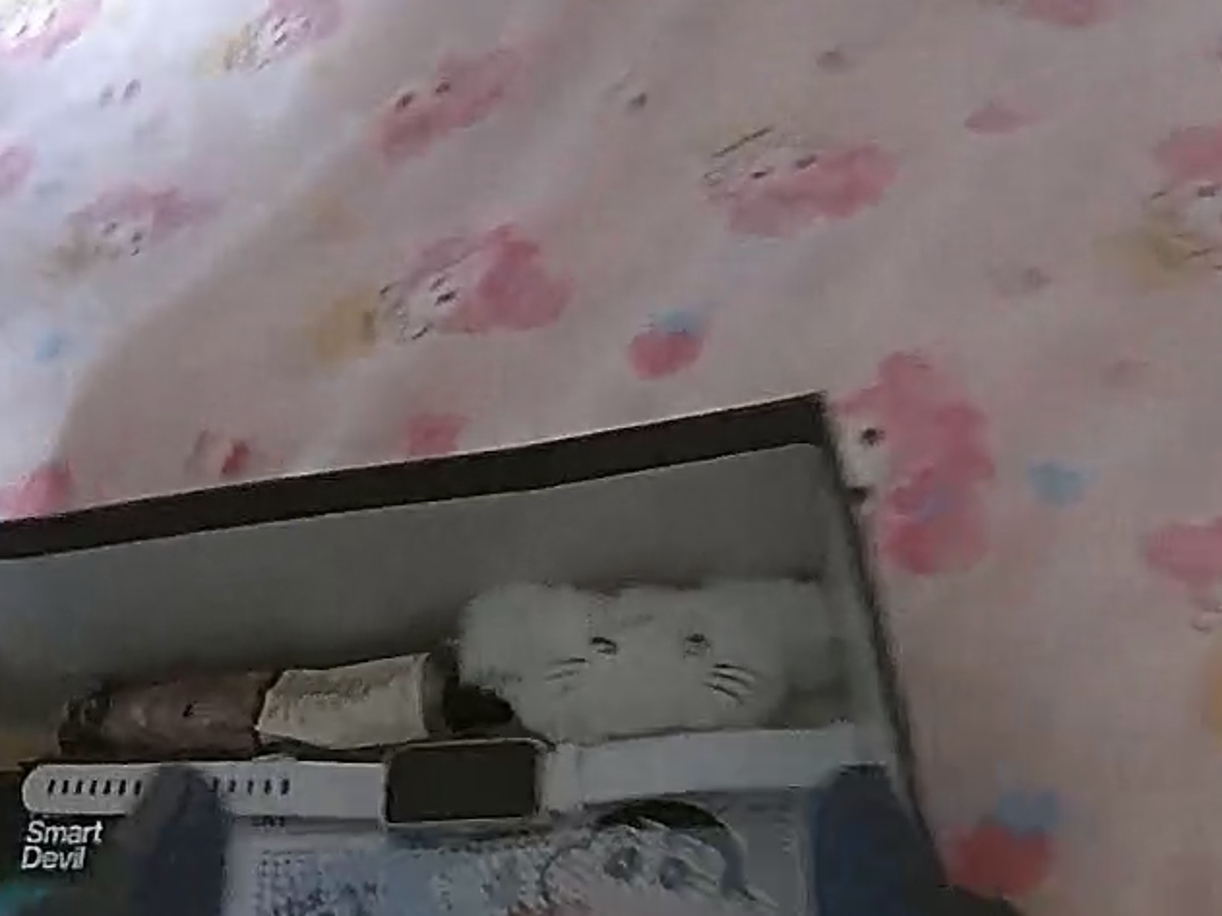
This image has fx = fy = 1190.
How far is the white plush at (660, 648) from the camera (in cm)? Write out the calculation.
True size ≈ 3.9 cm
Edges: (659, 586), (662, 735)
Apparent size = √((662 − 659)² + (735 − 586)²) = 149 px
Depth = focal length × true size ÷ apparent size = 1190 × 3.9 ÷ 149 = 31.1 cm
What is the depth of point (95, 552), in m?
0.317
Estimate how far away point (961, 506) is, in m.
0.367
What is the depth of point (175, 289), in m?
0.504
